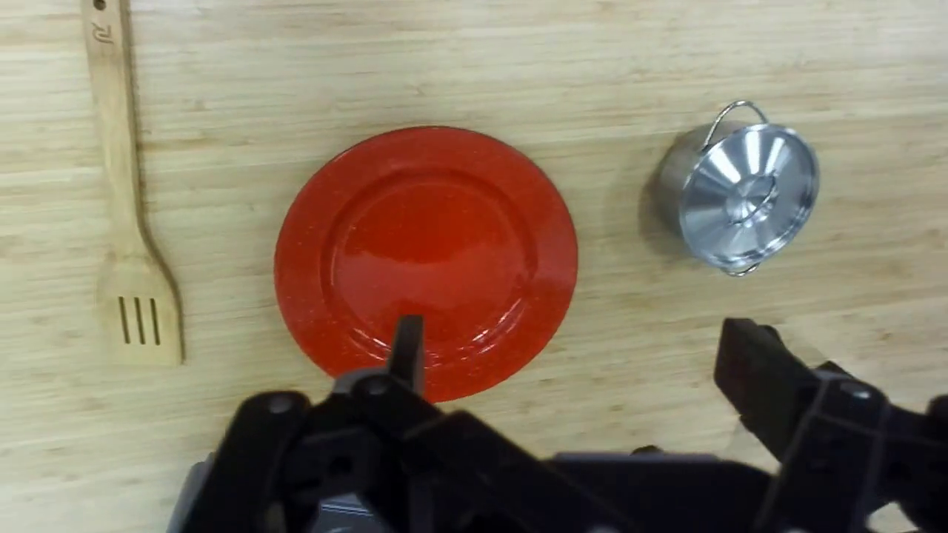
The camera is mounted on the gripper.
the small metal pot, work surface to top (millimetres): 53
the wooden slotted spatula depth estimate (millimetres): 453
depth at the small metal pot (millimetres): 442
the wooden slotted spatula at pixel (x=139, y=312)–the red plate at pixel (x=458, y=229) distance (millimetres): 274
